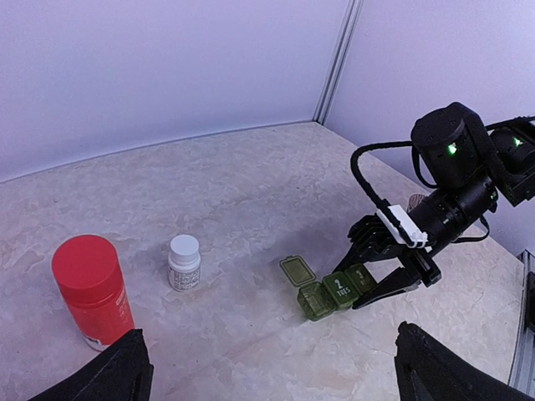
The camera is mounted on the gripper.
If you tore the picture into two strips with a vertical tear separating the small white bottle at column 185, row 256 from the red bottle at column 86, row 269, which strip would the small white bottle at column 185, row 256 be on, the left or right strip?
right
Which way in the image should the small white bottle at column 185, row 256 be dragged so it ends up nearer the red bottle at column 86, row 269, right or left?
left
